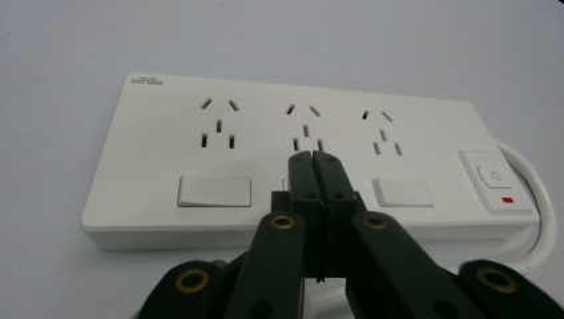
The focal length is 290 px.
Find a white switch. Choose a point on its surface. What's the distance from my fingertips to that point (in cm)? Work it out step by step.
Where the fingertips would meet: pixel (308, 176), depth ≈ 11.2 cm
White switch: pixel (204, 190), depth ≈ 11.8 cm
Forward = object depth - fingertip depth = 11.8 - 11.2 = 0.6 cm
Right of the fingertips ≈ -4.2 cm
Down from the fingertips ≈ 0.6 cm
Straight-line distance = sqrt(forward^2 + right^2 + down^2) = sqrt(0.6^2 + (-4.2)^2 + 0.6^2) = 4.3 cm
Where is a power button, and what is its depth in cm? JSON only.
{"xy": [494, 176], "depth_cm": 15.2}
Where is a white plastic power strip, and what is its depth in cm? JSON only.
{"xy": [206, 134], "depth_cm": 13.6}
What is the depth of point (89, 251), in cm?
12.0
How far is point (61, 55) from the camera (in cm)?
17.9
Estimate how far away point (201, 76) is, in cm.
19.1
